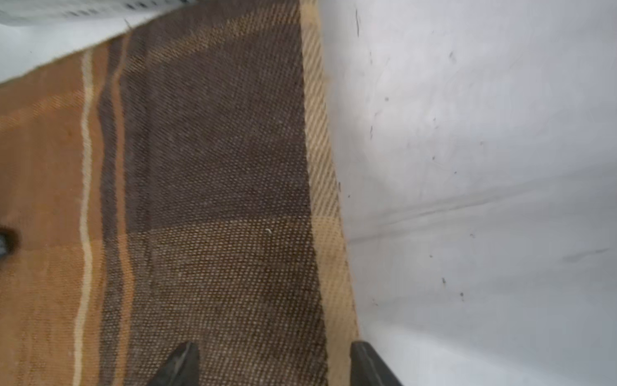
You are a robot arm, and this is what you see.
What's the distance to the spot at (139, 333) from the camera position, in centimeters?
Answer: 13.6
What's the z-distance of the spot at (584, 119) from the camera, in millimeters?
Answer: 135
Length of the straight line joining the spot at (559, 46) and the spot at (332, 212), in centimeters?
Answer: 12.4
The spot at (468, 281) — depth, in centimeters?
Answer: 13.9
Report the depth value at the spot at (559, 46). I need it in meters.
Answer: 0.140
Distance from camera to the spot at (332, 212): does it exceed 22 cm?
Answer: nope
